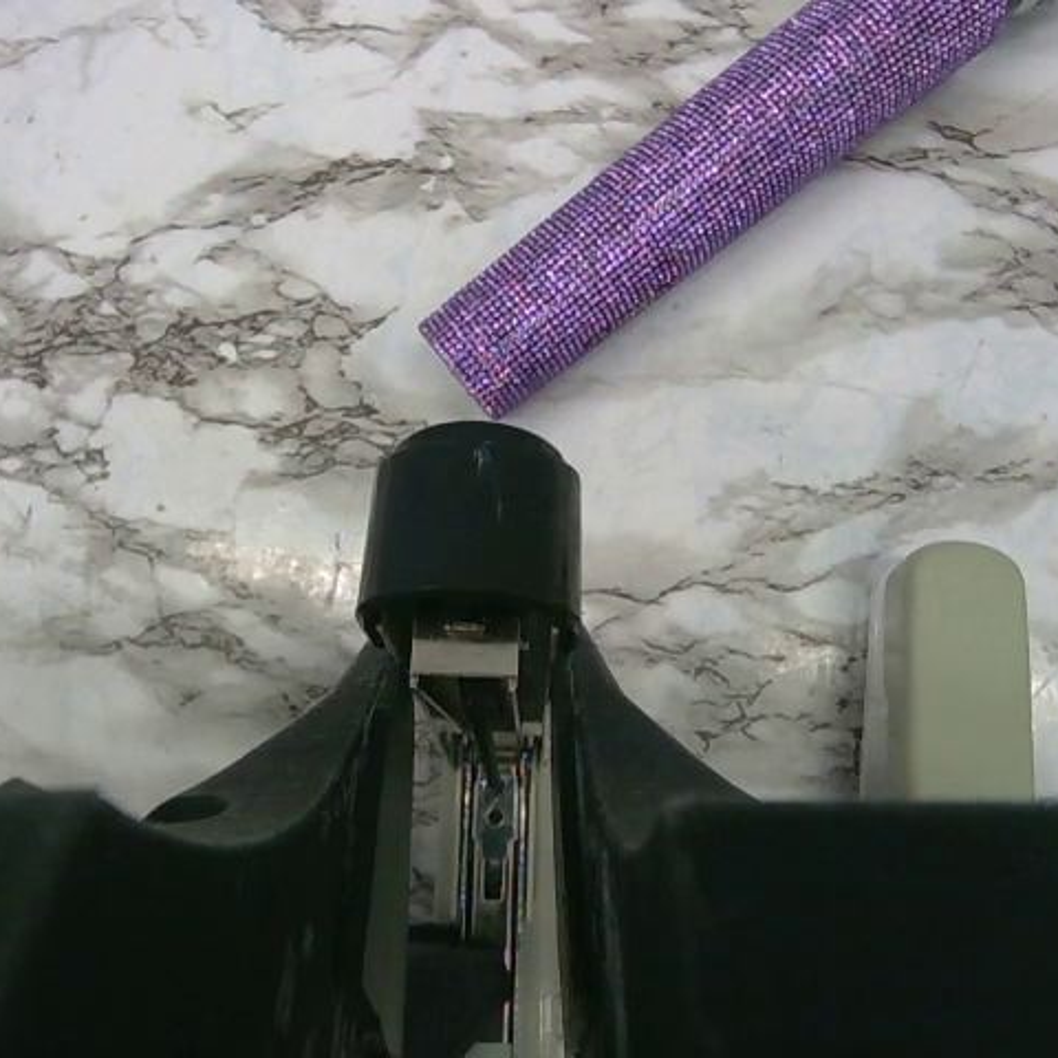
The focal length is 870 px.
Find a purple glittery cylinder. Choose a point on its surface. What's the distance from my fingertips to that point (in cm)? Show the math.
Where the fingertips would meet: pixel (488, 648), depth ≈ 14.9 cm
Purple glittery cylinder: pixel (849, 65), depth ≈ 23.2 cm
Ahead = object depth - fingertip depth = 23.2 - 14.9 = 8.3 cm
Right of the fingertips ≈ 9.4 cm
Down from the fingertips ≈ -14.7 cm
Straight-line distance = √(ahead² + right² + down²) = √(8.3² + 9.4² + (-14.7)²) = 19.3 cm
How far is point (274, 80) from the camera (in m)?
0.30
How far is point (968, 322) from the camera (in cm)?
25.2
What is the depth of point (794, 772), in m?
0.24
